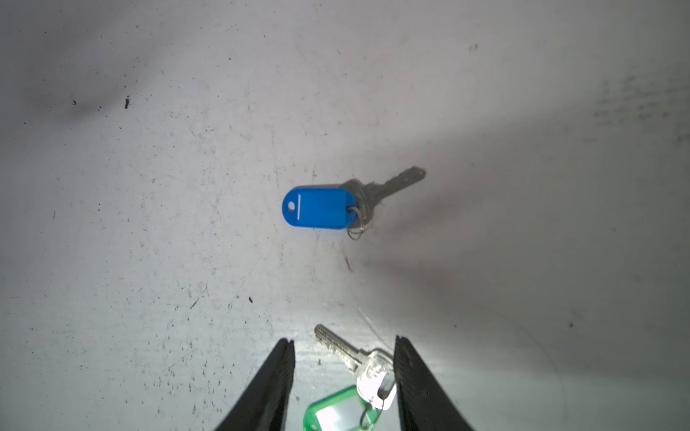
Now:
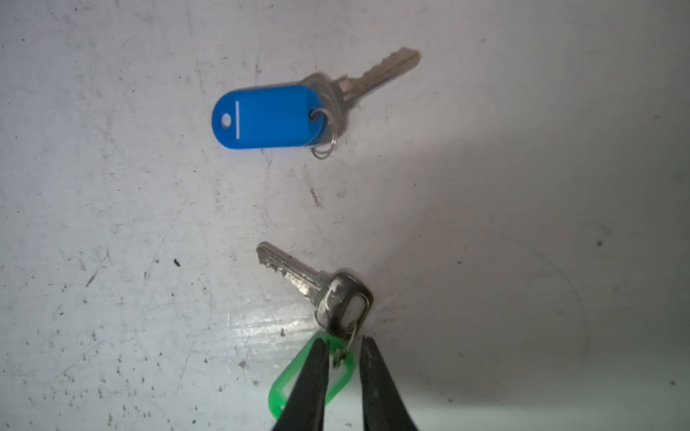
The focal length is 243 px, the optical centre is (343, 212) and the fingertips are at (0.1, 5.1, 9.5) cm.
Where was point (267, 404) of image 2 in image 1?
[303, 419]
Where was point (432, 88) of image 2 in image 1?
[434, 195]
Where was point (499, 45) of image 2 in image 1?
[485, 168]
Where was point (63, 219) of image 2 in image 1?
[182, 260]
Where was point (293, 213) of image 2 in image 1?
[332, 274]
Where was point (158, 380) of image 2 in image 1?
[230, 385]
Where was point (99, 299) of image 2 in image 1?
[197, 318]
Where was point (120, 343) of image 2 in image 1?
[207, 353]
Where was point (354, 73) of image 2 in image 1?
[379, 181]
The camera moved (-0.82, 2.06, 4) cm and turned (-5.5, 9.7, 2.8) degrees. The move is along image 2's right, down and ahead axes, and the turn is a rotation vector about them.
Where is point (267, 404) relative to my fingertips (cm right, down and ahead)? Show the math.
In image 1: (303, 419)
Lens distortion: small, but non-square pixels can throw off triangulation
Depth by eye: about 11.2 cm
Right of the camera: about -3.5 cm
Down from the camera: about 8.3 cm
Offset = (right, down, depth) - fingertips = (-3.5, 8.3, 11.2) - (0.1, 5.1, 9.5) = (-3.6, 3.2, 1.7) cm
Would the fingertips close on that exact spot? no
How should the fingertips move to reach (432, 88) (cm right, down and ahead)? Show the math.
In image 1: (434, 195)
Lens distortion: small, but non-square pixels can throw off triangulation
Depth by eye: about 9.0 cm
Right of the camera: about 3.3 cm
Down from the camera: about -4.3 cm
Offset = (right, down, depth) - fingertips = (3.3, -4.3, 9.0) - (0.1, 5.1, 9.5) = (3.2, -9.4, -0.5) cm
Would the fingertips close on that exact spot? no
